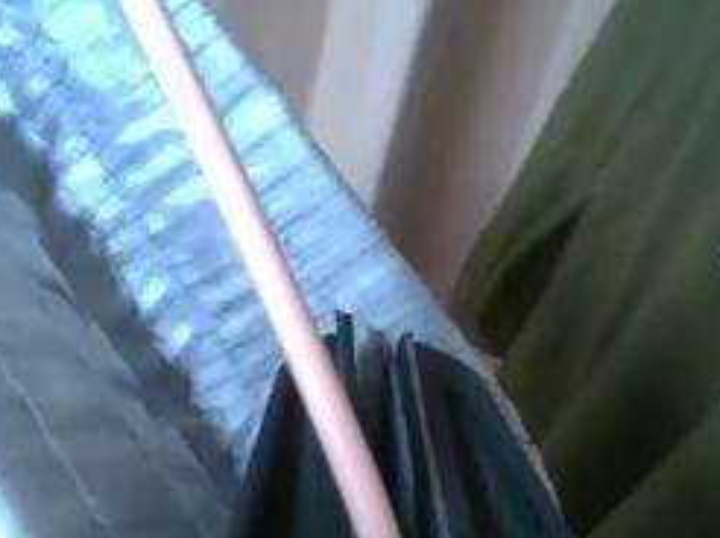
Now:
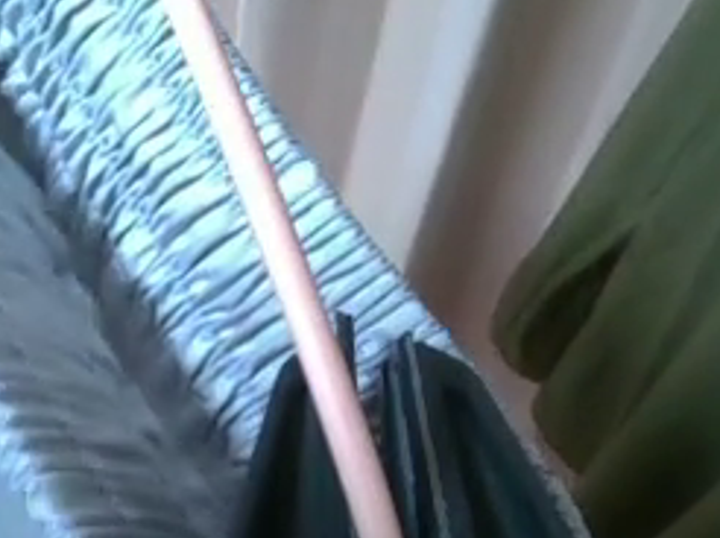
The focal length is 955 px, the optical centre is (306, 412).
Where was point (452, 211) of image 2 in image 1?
[407, 189]
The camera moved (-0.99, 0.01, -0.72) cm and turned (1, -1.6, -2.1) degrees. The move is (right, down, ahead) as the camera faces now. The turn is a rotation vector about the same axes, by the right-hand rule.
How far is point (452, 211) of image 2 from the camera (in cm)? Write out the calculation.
Match in image 1: (407, 189)
Lens distortion: small
Corrected for the turn = (407, 189) rotated by (-1, 1.6, 2.1) degrees = (441, 210)
Shift in x = 441 - 452 = -11 px
Pixels from centre = 441 - 306 = 135 px
Depth = (focal length * move right - pixels from centre * move ahead) / shift = (955 * (-0.99) - 135 * (-0.72)) / (-11) = (-945.45 - (-97.2)) / (-11) = -848.25 / (-11) = 77.1 cm
